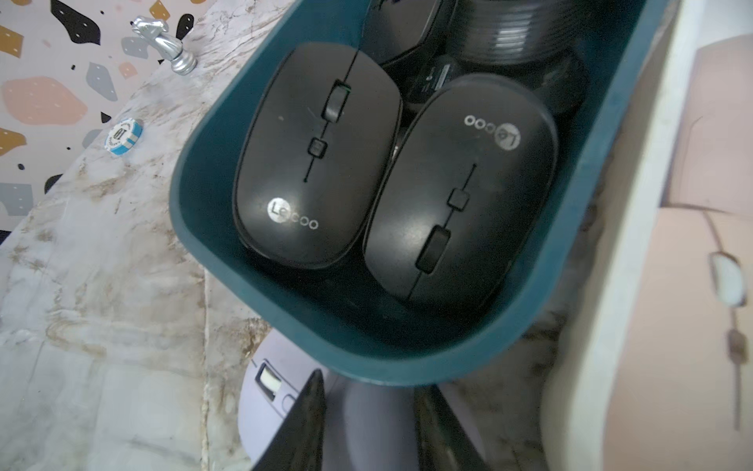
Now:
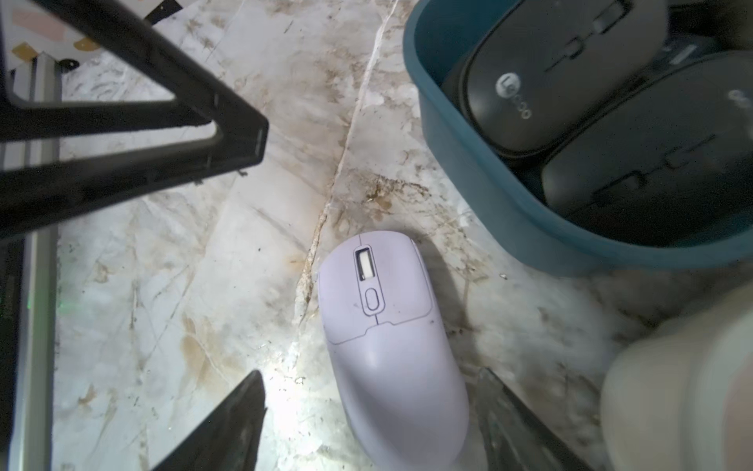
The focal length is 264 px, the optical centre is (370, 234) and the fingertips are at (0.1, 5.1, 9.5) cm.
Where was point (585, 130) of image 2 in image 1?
[377, 207]
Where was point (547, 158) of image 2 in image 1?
[362, 247]
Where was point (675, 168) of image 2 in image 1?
[463, 208]
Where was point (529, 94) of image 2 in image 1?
[303, 207]
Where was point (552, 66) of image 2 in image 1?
[307, 174]
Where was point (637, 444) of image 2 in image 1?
out of view
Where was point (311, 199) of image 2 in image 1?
[187, 390]
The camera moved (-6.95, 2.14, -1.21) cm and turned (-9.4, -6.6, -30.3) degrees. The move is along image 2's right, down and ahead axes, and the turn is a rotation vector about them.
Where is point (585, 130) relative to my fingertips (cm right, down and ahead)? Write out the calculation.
Match in image 1: (377, 207)
Lens distortion: small
Without the rotation = (377, 207) rotated by (9.4, 6.6, 30.3) degrees = (432, 179)
Parallax in x = 432 - 585 = -153 px
Pixels from centre = 432 - 370 = 62 px
Depth = (focal length * move right - pixels from centre * move ahead) / parallax = (264 * (-6.95) - 62 * (-1.21)) / (-153) = (-1834.8 - (-75.02)) / (-153) = -1759.78 / (-153) = 11.5 cm
Right of the camera ≈ 9.4 cm
Down from the camera ≈ -4.2 cm
From the fingertips = (right, down, depth) - fingertips = (9.4, -4.2, 11.5) - (0.1, 5.1, 9.5) = (9.3, -9.3, 2.0) cm
Would the fingertips close on that exact spot? no
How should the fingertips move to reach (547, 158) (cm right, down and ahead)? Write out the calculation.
Match in image 1: (362, 247)
Lens distortion: small
Without the rotation = (362, 247) rotated by (9.4, 6.6, 30.3) degrees = (397, 208)
Parallax in x = 397 - 547 = -150 px
Pixels from centre = 397 - 370 = 27 px
Depth = (focal length * move right - pixels from centre * move ahead) / parallax = (264 * (-6.95) - 27 * (-1.21)) / (-150) = (-1834.8 - (-32.67)) / (-150) = -1802.13 / (-150) = 12.0 cm
Right of the camera ≈ 8.1 cm
Down from the camera ≈ -3.2 cm
From the fingertips = (right, down, depth) - fingertips = (8.1, -3.2, 12.0) - (0.1, 5.1, 9.5) = (8.0, -8.3, 2.5) cm
Would the fingertips close on that exact spot? no
